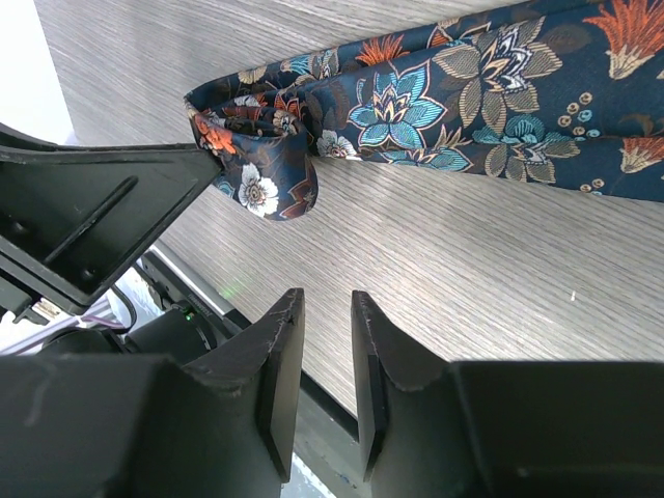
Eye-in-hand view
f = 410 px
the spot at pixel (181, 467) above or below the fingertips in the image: below
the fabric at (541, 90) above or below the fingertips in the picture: above
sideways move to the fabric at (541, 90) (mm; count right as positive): +56
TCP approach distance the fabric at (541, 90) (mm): 16
